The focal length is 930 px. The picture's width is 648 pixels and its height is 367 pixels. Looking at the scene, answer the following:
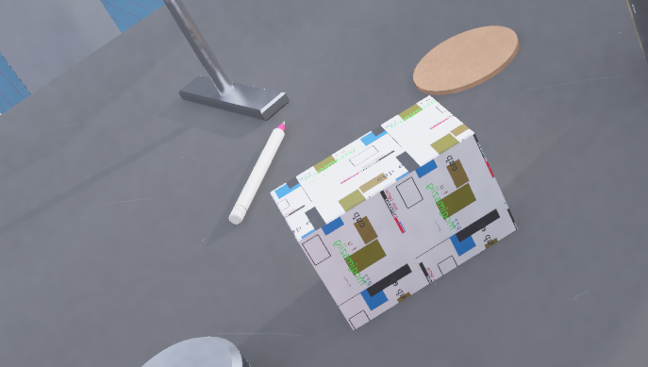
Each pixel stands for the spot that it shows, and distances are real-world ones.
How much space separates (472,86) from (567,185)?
6.46 inches

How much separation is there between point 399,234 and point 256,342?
12.2cm

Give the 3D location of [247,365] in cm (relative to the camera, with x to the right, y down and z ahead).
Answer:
(-4.3, 10.3, 52.3)

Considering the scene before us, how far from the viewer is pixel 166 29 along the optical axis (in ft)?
3.776

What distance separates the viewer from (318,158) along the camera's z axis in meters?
0.722

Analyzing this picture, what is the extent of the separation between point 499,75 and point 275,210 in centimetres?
19.6

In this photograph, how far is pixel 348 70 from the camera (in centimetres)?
82.2

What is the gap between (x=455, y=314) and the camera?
1.685 feet

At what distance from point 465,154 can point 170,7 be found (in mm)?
403

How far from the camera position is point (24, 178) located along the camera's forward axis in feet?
3.189

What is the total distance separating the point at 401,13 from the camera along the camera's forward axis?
34.11 inches

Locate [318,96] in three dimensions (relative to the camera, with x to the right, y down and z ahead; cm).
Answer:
(-0.5, -7.6, 80.8)

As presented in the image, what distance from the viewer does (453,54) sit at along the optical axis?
0.747 m

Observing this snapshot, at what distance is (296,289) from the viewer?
600mm

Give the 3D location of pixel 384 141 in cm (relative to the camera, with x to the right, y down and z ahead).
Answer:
(3.6, -2.5, 54.6)

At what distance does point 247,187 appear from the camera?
71.6 centimetres
